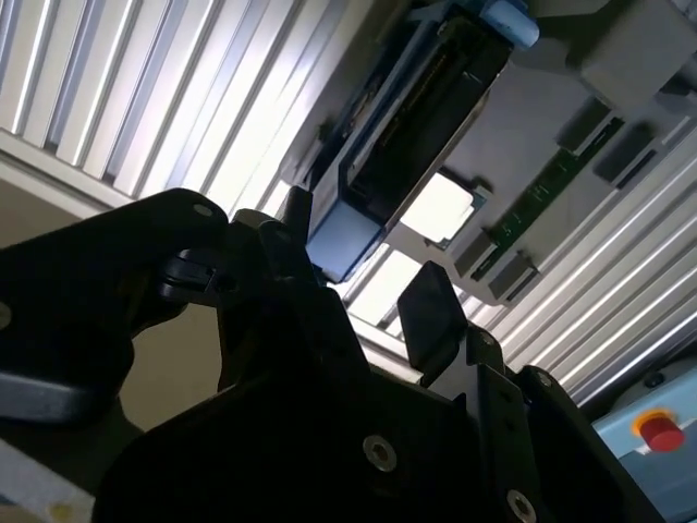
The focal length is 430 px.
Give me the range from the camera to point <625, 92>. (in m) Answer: About 0.144 m from the camera.
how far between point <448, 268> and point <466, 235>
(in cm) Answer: I'd say 3.0 cm.
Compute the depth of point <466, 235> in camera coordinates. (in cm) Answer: I'd say 31.5 cm.
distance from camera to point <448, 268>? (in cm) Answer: Approximately 32.9 cm.
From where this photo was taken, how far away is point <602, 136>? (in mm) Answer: Point <602, 136> sits about 261 mm away.
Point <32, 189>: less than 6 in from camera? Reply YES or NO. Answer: NO
